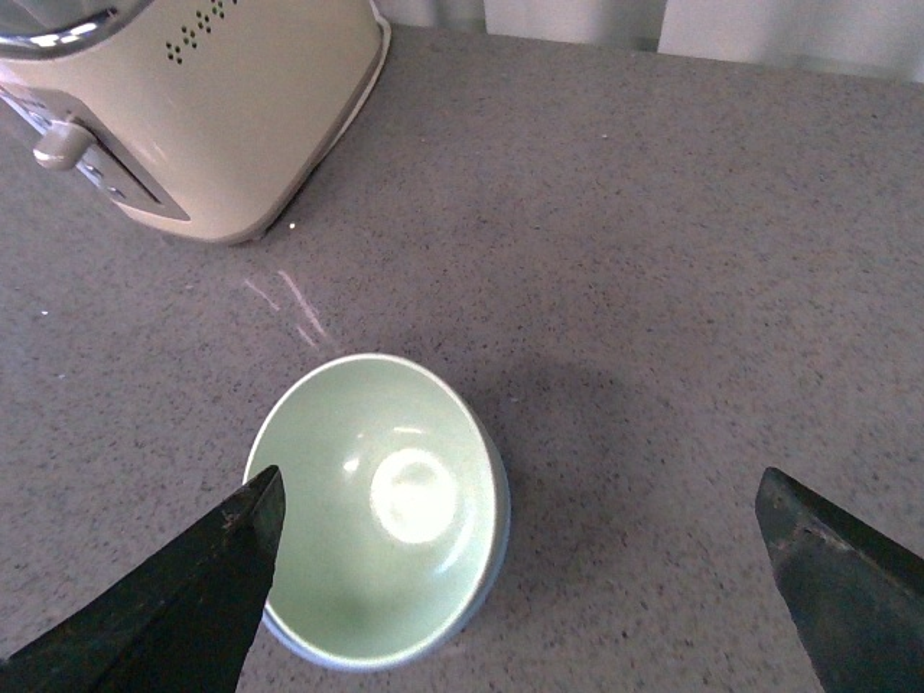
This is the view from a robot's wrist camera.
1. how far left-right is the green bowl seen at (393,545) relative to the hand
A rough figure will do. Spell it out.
left by five centimetres
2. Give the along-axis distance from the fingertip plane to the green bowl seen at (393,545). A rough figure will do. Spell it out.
fourteen centimetres
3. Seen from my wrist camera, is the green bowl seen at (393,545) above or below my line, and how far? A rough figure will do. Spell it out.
down by seventeen centimetres
